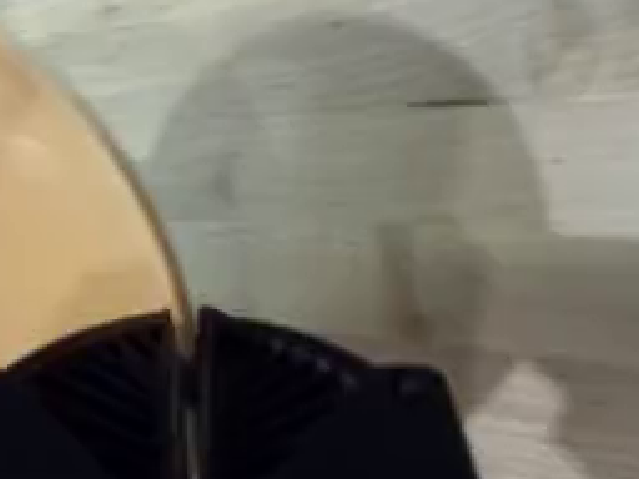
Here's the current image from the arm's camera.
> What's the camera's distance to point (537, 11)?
roughly 33.6 cm
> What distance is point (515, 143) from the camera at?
roughly 34.1 cm
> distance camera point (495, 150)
roughly 34.4 cm
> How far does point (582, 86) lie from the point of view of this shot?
roughly 32.9 cm
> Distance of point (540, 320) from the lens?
roughly 33.9 cm
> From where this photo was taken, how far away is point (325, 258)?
roughly 37.8 cm
